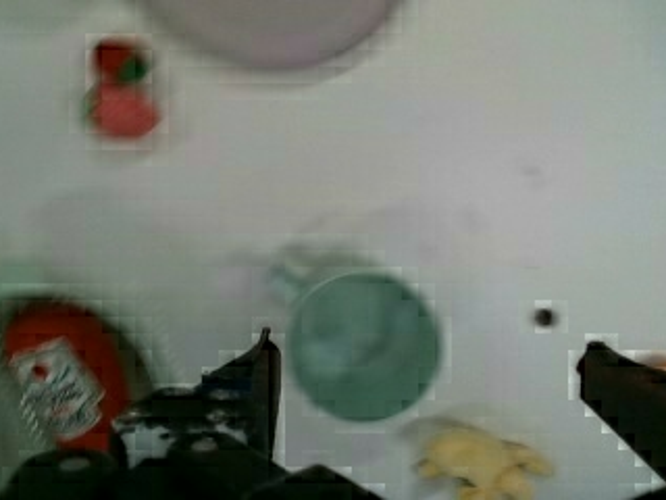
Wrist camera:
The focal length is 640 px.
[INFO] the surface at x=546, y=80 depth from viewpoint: 20 inches
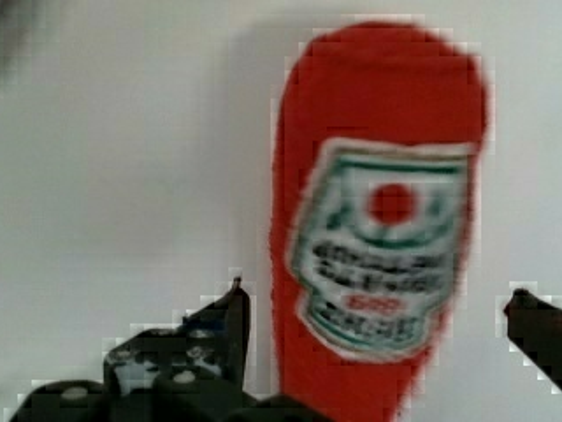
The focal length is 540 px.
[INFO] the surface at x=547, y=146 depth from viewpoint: 8 inches
